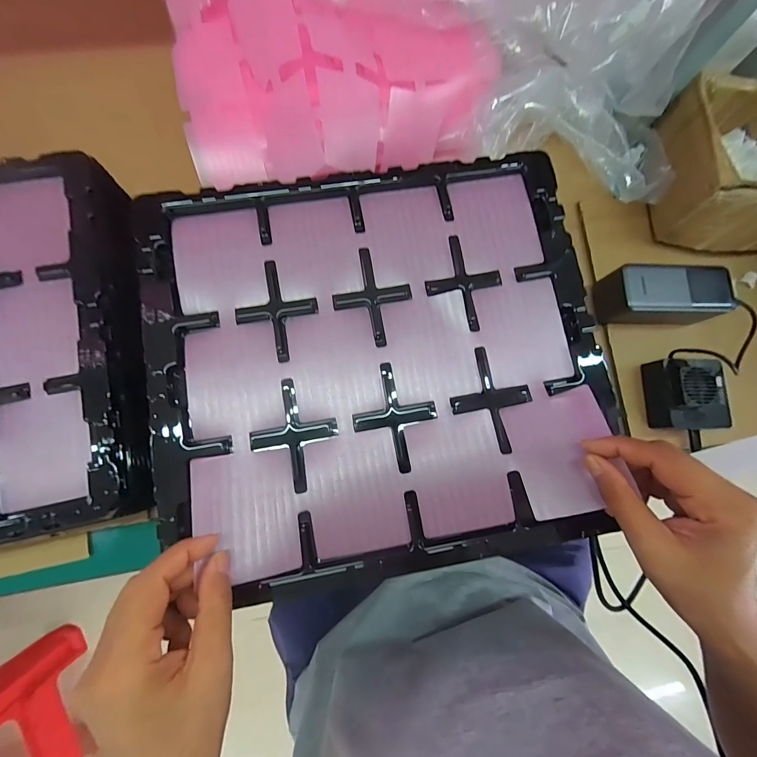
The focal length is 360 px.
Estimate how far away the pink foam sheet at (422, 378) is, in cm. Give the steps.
Endpoints: (188, 473), (604, 417)
Real span ≈ 34.4 cm
Span in the image = √((604 - 188)² + (473 - 417)²) = 420 px
Distance from the camera = focal length · real span / span in the image = 360 · 34.4 / 420 = 29.5 cm
